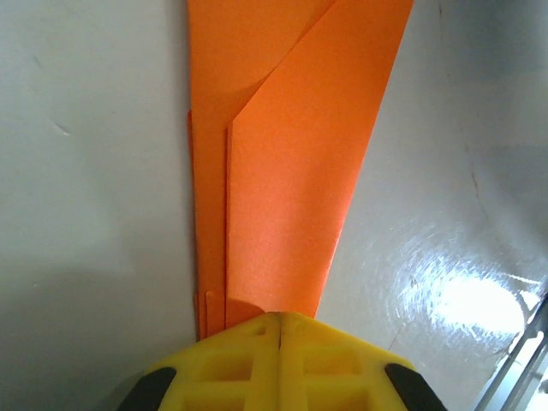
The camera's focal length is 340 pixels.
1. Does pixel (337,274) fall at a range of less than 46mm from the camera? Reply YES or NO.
NO
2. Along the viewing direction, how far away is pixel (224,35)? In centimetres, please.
7.4cm
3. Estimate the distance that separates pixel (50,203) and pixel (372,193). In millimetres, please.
91mm
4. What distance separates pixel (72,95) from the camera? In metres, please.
0.061m
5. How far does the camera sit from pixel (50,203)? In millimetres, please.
61mm
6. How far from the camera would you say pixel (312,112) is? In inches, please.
3.6in
